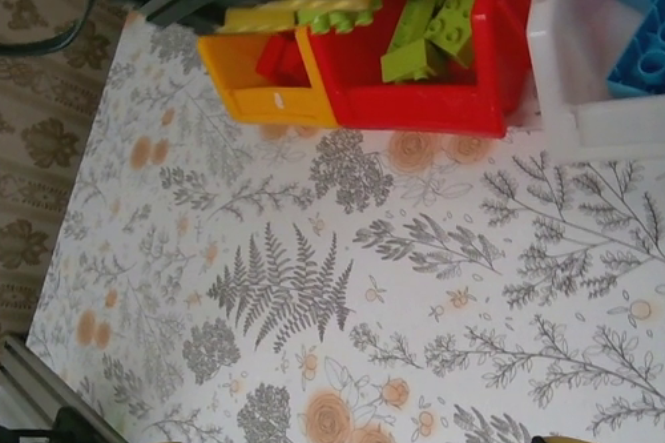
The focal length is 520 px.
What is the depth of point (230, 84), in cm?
40.8
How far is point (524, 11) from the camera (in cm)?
26.3
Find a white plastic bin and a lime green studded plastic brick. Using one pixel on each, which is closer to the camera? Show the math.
White plastic bin: pixel (581, 29), depth ≈ 24.5 cm
Lime green studded plastic brick: pixel (415, 60), depth ≈ 31.7 cm
Comparison: 24.5 < 31.7
Closer to the camera: white plastic bin
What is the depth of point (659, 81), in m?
0.24
